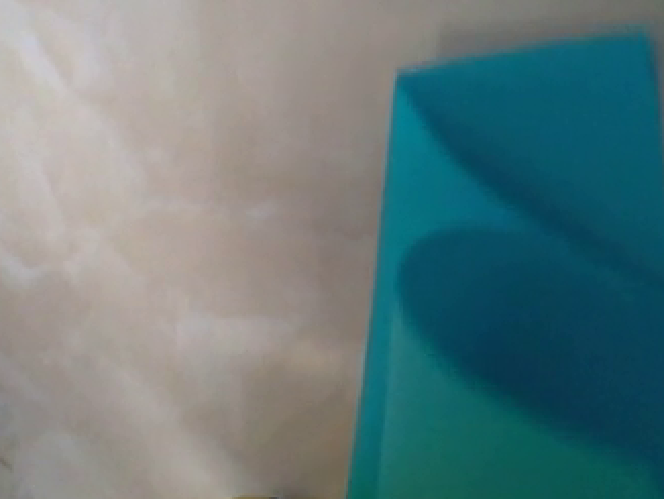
Tell me if pixel (255, 355) is beyond 20 cm from the camera.
=> No.
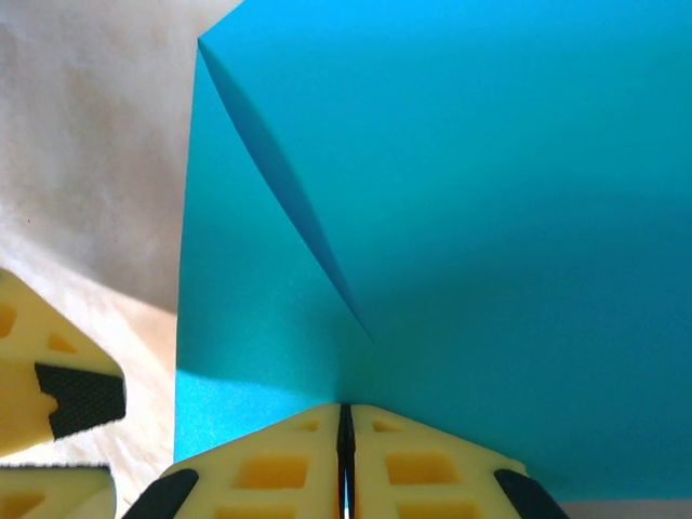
Tell me if pixel (443, 329) is beyond 5.8 cm from the camera.
=> Yes.
